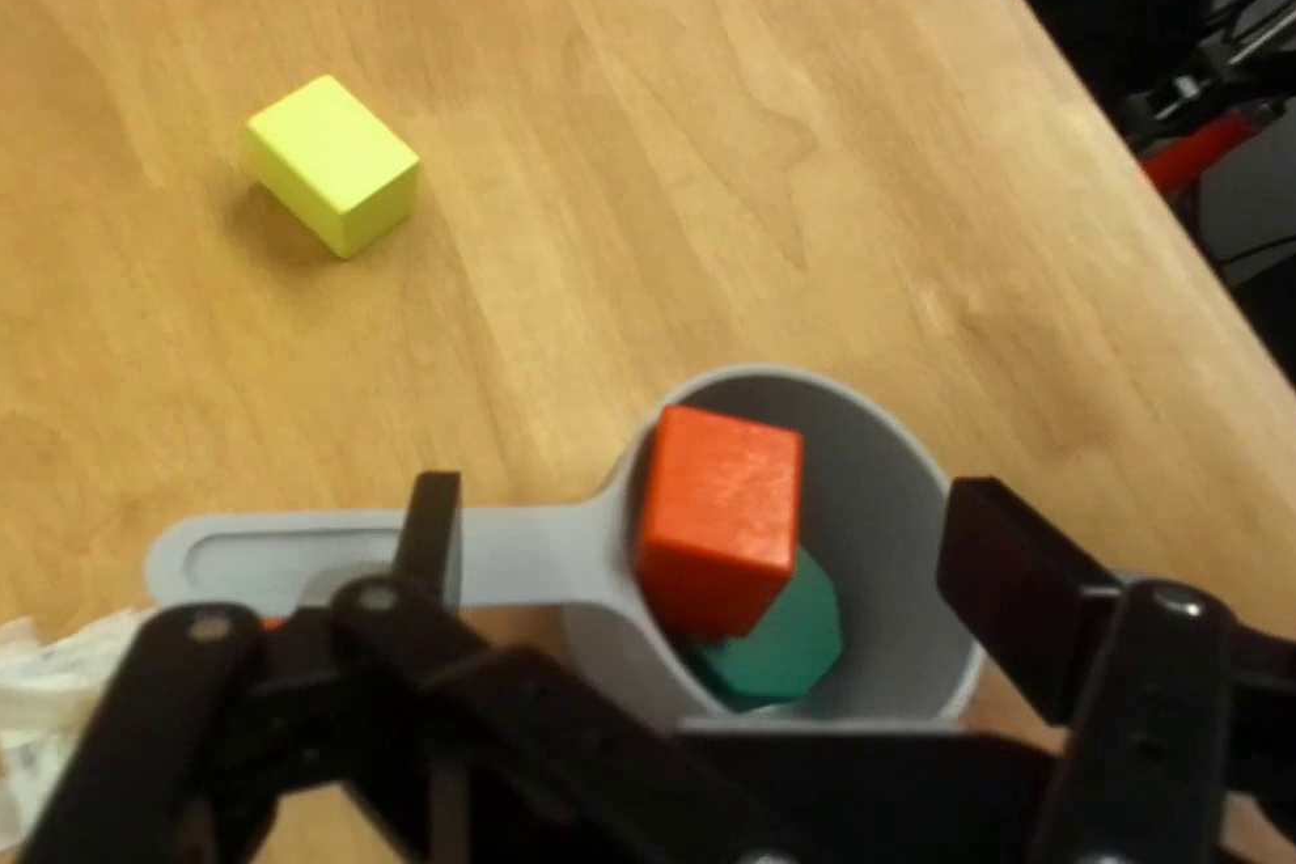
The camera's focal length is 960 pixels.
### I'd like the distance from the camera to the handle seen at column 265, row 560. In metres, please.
Roughly 0.168 m from the viewpoint.

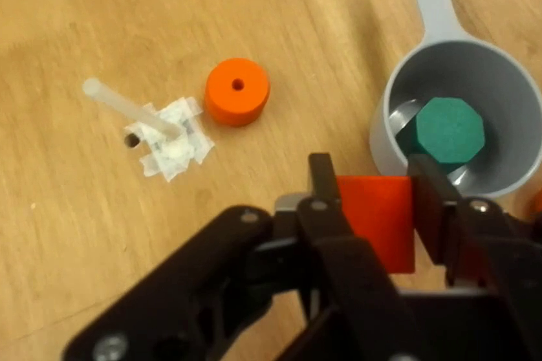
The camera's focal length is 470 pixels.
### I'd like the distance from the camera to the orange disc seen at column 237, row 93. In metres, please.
Roughly 0.275 m from the viewpoint.

